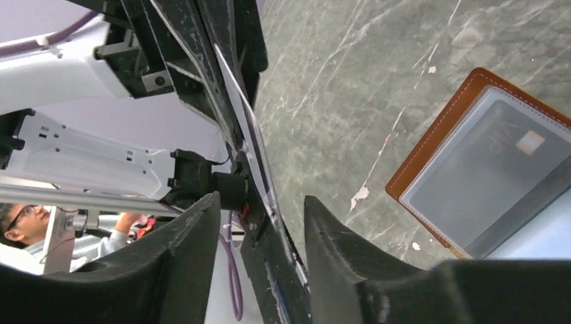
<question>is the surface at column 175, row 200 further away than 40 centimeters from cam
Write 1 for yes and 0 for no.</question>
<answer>1</answer>
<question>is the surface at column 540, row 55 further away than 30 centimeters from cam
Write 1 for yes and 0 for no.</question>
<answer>0</answer>
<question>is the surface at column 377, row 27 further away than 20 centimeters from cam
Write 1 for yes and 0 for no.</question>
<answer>1</answer>
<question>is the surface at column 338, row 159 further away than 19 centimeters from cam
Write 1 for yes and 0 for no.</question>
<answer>1</answer>
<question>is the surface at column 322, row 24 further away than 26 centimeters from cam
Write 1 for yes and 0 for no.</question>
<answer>1</answer>
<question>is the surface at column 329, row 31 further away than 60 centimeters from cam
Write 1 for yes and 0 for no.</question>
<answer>0</answer>
